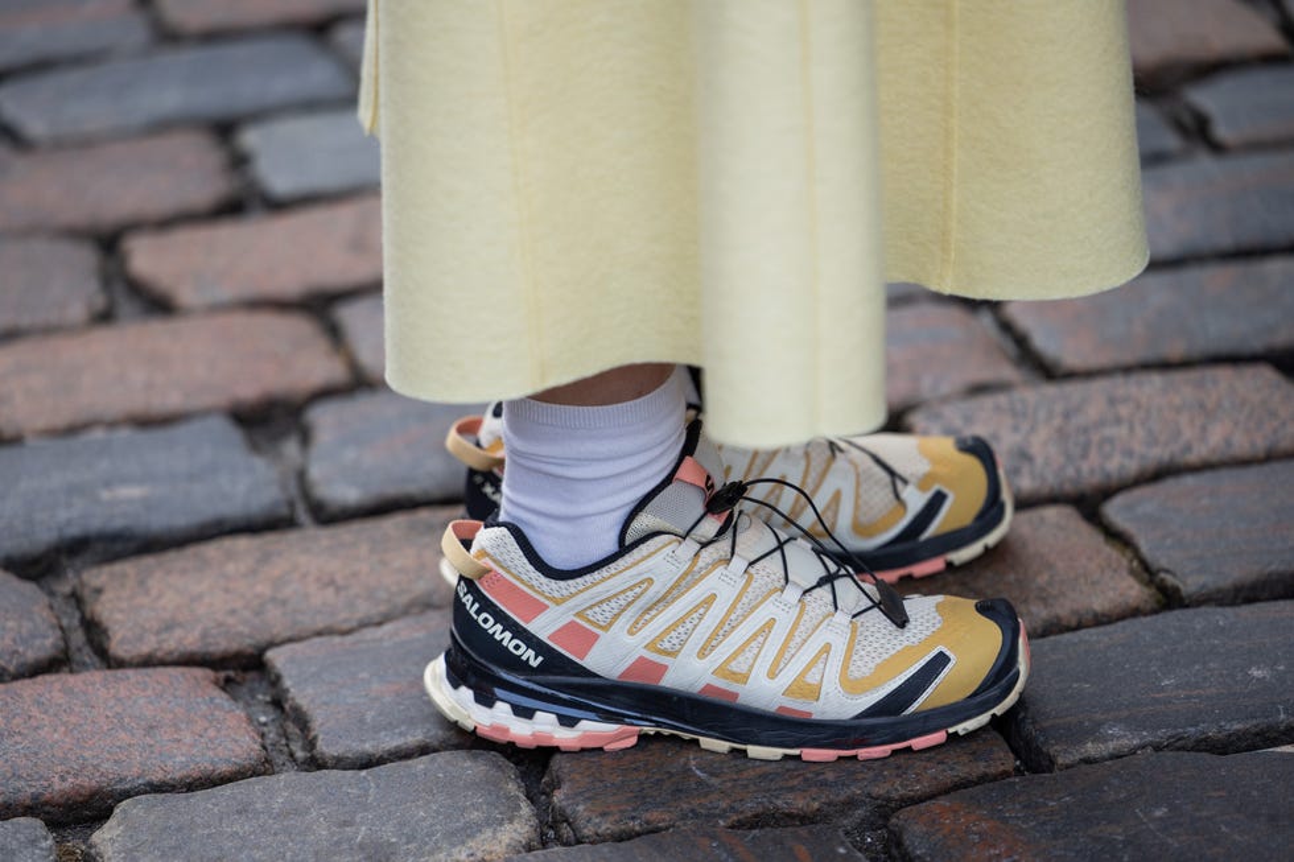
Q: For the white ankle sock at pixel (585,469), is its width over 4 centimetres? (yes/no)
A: Yes
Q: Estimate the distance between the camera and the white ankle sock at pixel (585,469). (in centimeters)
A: 108.9
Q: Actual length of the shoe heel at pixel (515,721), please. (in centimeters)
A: 10.4
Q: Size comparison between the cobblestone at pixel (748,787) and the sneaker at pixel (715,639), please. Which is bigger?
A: sneaker
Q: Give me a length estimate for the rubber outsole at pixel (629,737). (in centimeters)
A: 27.5
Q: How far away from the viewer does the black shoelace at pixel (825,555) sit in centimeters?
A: 114.6
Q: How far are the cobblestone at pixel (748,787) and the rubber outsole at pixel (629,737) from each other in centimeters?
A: 6.5
